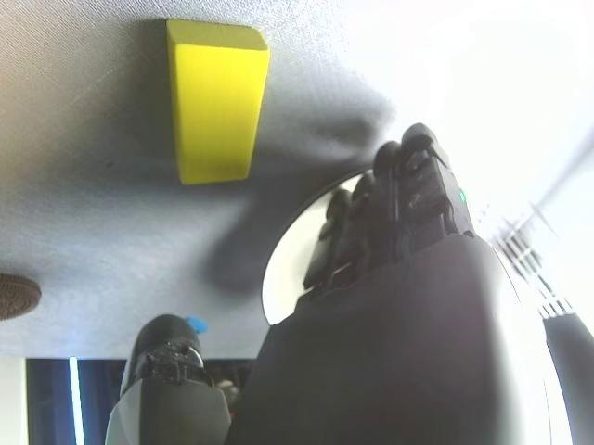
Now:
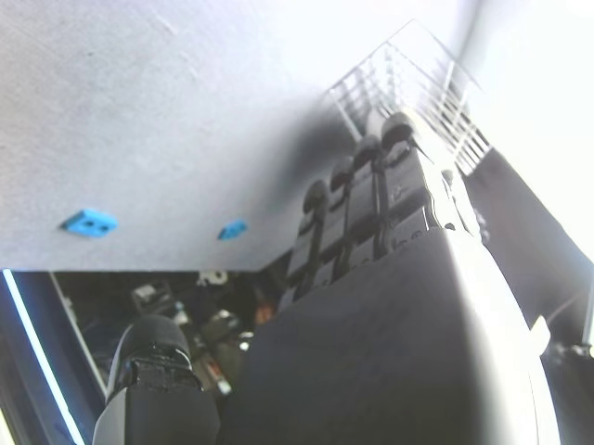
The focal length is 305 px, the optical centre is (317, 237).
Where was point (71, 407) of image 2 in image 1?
out of view
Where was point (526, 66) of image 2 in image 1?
out of view
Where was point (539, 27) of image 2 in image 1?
out of view
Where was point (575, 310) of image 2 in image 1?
out of view
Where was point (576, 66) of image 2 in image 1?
out of view
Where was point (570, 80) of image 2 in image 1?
out of view
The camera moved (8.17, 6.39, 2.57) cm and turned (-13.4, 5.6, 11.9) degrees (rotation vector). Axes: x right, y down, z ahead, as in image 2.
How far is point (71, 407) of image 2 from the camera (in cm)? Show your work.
Match in image 1: out of view, so can't triangulate
Depth by eye ≈ 45.5 cm
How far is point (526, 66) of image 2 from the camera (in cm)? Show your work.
Match in image 1: out of view, so can't triangulate
Depth by eye ≈ 41.4 cm
